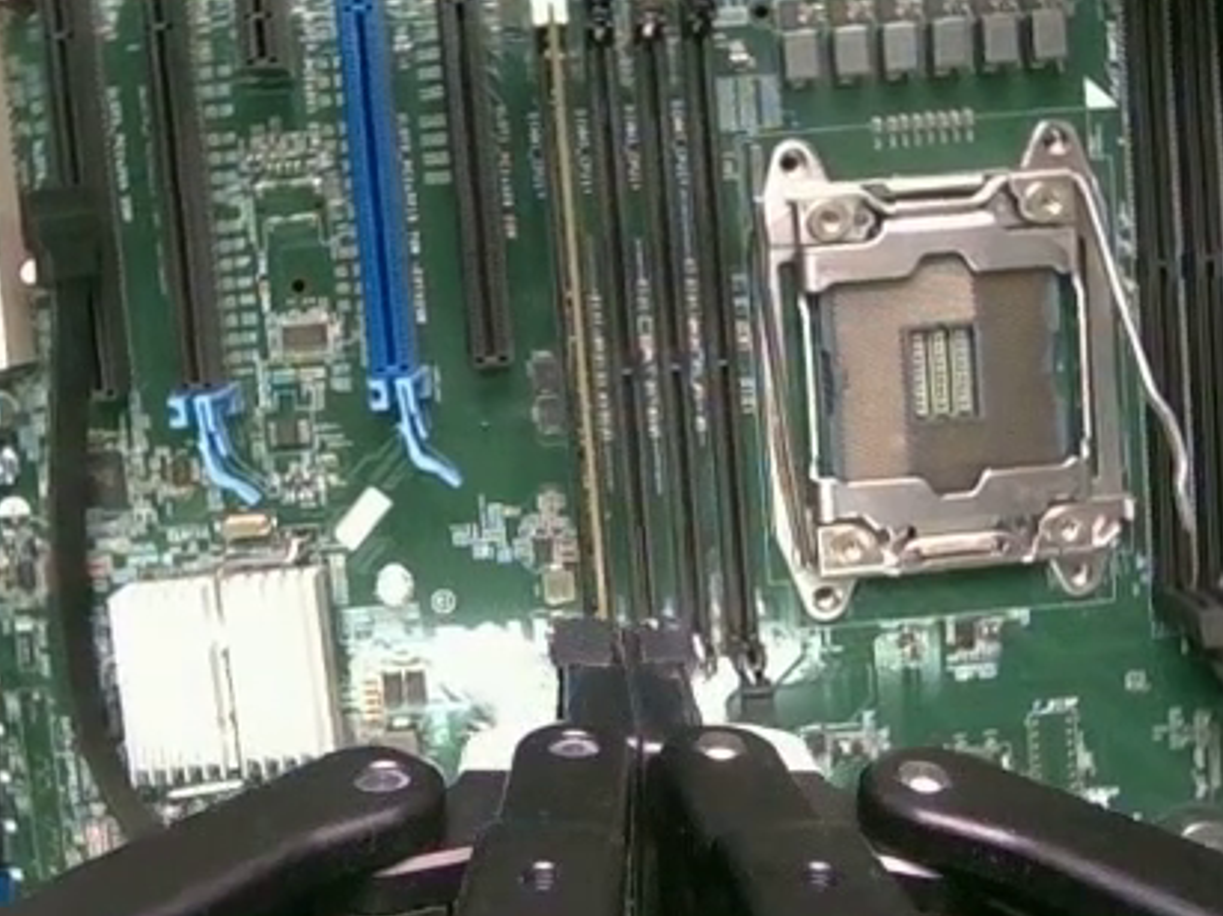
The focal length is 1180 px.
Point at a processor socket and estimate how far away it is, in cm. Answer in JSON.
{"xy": [935, 304], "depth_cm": 24.9}
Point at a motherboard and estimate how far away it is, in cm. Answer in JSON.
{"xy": [724, 171], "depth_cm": 24.9}
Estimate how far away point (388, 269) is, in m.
0.242
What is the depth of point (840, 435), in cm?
25.1
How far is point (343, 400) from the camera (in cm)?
25.2
